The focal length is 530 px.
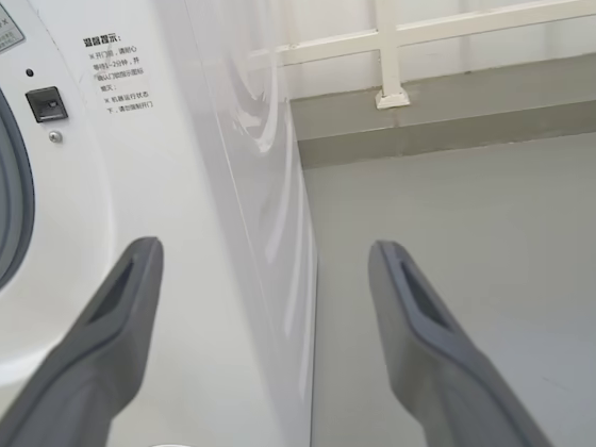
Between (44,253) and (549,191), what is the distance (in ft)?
2.663

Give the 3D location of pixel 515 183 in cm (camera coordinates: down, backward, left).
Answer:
(-7.1, -93.9, -37.8)

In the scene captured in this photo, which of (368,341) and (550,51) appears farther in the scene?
(550,51)

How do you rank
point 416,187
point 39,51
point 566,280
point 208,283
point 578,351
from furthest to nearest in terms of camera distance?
point 416,187, point 566,280, point 578,351, point 208,283, point 39,51

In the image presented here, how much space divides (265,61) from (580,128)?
75.3 centimetres

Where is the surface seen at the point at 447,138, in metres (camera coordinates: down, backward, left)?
(-0.164, -1.018, -0.287)

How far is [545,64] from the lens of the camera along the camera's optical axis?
3.634 feet

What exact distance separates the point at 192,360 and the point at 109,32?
25.0cm

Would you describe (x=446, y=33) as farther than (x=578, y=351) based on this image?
Yes

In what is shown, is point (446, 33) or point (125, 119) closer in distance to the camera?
point (125, 119)

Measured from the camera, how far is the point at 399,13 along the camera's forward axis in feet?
3.286

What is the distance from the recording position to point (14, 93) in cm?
30.4

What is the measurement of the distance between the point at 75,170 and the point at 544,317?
595mm

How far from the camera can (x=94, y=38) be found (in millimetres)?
264

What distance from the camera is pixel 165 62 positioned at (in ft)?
0.893

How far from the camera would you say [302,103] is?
1098mm

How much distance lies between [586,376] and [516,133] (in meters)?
0.543

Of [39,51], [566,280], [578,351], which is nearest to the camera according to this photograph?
[39,51]

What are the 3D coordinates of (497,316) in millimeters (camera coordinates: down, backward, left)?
(117, -704, -254)

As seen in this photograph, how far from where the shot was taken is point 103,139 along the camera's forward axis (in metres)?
0.302

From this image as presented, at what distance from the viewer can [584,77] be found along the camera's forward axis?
1.045 metres

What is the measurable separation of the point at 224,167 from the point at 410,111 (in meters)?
0.767

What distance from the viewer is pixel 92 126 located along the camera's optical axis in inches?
11.82
